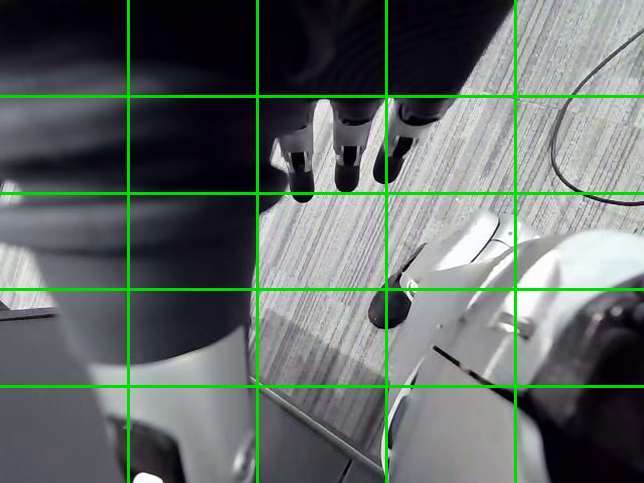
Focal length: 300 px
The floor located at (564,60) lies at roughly 20 in from the camera.
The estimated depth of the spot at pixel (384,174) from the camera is 7 in.
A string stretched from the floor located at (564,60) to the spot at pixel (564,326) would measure 26 in.
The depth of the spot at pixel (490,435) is 2 in.
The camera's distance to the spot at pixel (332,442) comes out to 14 in.
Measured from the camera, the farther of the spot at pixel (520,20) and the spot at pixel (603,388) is the spot at pixel (520,20).
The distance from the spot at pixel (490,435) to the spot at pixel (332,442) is 14 in.
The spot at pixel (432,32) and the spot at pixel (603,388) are 3 in apart.
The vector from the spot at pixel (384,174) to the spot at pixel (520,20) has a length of 23 in.
